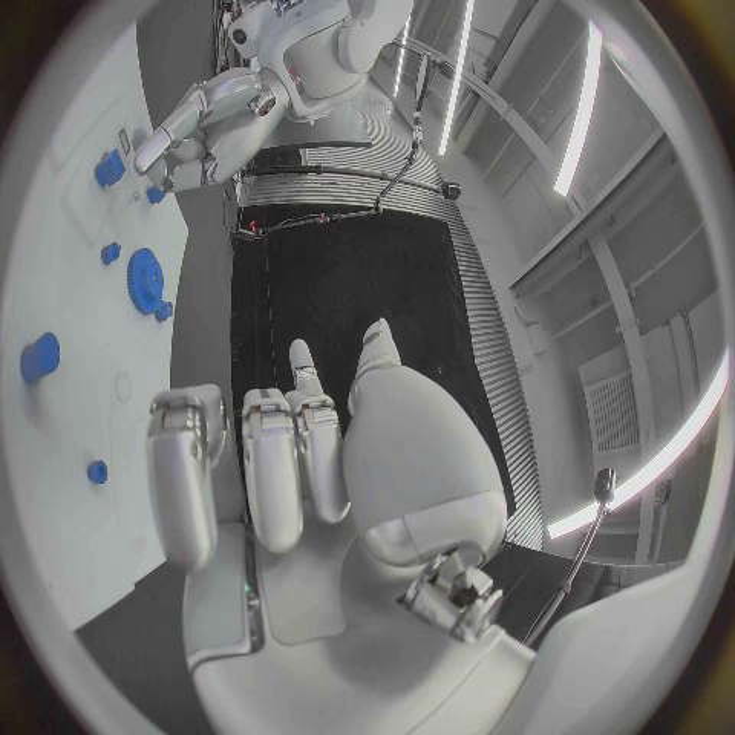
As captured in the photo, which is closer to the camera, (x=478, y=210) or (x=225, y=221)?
(x=225, y=221)

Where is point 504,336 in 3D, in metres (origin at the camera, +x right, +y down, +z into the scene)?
(1.158, -0.201, 1.422)

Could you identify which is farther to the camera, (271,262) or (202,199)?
(271,262)

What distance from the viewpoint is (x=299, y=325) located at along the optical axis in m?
0.883

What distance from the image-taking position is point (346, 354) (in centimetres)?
93.2

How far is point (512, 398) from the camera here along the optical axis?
131.4 cm

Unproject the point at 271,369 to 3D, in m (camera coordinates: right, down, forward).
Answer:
(-0.374, 0.009, 0.820)

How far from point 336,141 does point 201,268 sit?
49.0cm

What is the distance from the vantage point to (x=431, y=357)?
1083mm

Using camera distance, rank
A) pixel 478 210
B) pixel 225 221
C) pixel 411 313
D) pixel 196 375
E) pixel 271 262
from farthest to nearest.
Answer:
pixel 478 210
pixel 411 313
pixel 271 262
pixel 225 221
pixel 196 375

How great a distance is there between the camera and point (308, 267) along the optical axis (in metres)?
0.931

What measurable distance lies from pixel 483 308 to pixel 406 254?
72.9cm

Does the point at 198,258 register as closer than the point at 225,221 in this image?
Yes

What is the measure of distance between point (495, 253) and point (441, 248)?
0.951 metres

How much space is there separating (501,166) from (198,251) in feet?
11.529

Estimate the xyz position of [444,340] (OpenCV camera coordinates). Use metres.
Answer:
(0.487, -0.123, 1.136)

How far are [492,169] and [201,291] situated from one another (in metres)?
3.594

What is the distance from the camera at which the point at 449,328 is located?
45.90 inches

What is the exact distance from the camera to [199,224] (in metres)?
0.306

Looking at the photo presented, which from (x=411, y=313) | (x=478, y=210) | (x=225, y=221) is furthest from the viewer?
(x=478, y=210)

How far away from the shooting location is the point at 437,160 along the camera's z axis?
1880 millimetres

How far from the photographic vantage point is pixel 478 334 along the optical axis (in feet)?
4.278

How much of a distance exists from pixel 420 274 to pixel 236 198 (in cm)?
98.8
